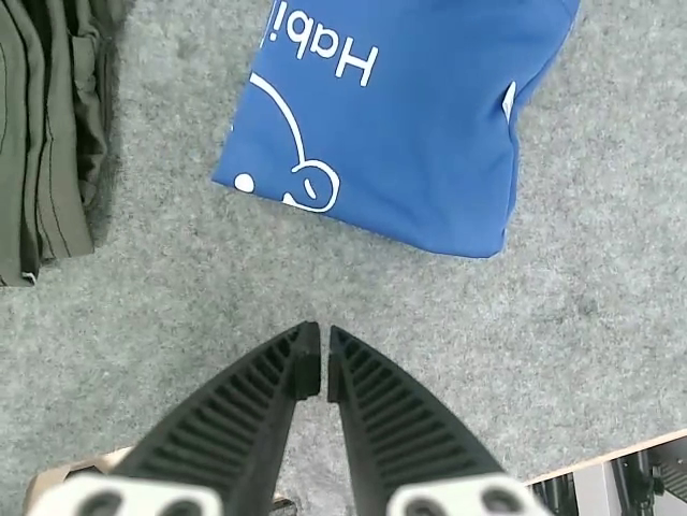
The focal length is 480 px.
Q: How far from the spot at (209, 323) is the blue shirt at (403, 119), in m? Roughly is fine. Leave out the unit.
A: 0.15
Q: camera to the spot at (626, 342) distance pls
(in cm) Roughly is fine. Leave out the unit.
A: 31
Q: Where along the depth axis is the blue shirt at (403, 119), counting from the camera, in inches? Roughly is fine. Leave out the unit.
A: 10
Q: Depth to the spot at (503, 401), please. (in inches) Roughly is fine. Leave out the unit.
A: 12
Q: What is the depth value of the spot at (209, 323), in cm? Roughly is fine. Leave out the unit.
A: 26
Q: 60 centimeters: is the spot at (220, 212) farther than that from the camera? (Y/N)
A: N
